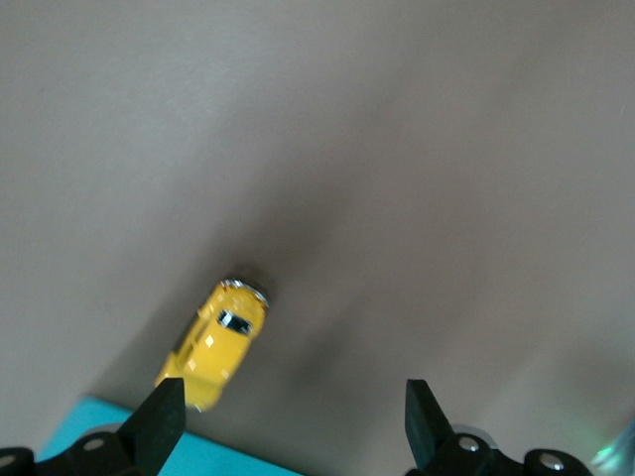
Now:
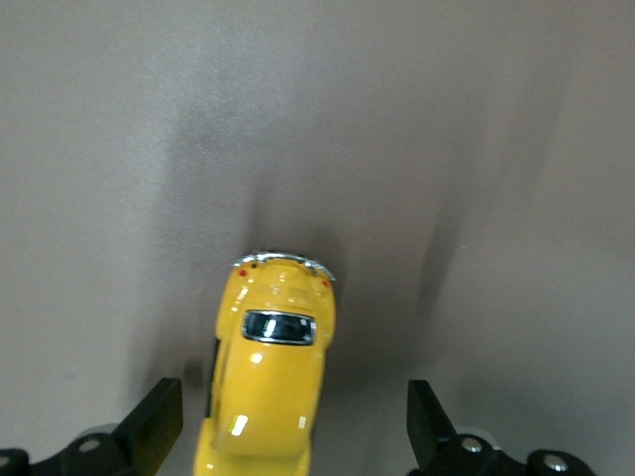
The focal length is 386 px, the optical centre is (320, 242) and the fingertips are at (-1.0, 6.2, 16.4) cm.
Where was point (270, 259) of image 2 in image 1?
[241, 286]
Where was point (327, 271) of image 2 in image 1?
[266, 301]
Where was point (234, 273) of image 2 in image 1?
[219, 287]
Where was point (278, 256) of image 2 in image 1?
[244, 286]
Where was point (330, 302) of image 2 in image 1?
[262, 318]
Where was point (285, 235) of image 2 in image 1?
[251, 274]
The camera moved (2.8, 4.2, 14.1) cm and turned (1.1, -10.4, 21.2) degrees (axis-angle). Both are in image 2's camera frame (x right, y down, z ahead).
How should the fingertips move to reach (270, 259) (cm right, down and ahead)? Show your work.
In image 1: (241, 286)
Lens distortion: small
Corrected for the turn = (241, 286) rotated by (-1.1, 10.4, -21.2) degrees = (333, 305)
Parallax in x = 333 - 270 = 63 px
Pixels from centre = 333 - 320 = 13 px
Depth = (focal length * move right - pixels from centre * move ahead) / parallax = (386 * 2.8 - 13 * 14.1) / 63 = (1080.8 - 183.3) / 63 = 897.5 / 63 = 14.2 cm
Right of the camera = (x - centre x) * depth / focal length = (270 - 320) * 14.2 / 386 = -1.8 cm
Down from the camera = (y - centre y) * depth / focal length = (259 - 242) * 14.2 / 386 = 0.6 cm
Offset = (right, down, depth) - fingertips = (-1.8, 0.6, 14.2) - (-1.0, 6.2, 16.4) = (-0.8, -5.6, -2.2) cm
Would the fingertips close on that exact spot? no
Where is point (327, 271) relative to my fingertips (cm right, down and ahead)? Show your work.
In image 1: (266, 301)
Lens distortion: small, but the parallax is too slight for a reliable depth
Depth ≈ 16.2 cm
Right of the camera = (x - centre x) * depth / focal length = (327 - 320) * 16.2 / 386 = 0.3 cm
Down from the camera = (y - centre y) * depth / focal length = (271 - 242) * 16.2 / 386 = 1.2 cm
Offset = (right, down, depth) - fingertips = (0.3, 1.2, 16.2) - (-1.0, 6.2, 16.4) = (1.3, -5.0, -0.2) cm
Would the fingertips close on that exact spot? no
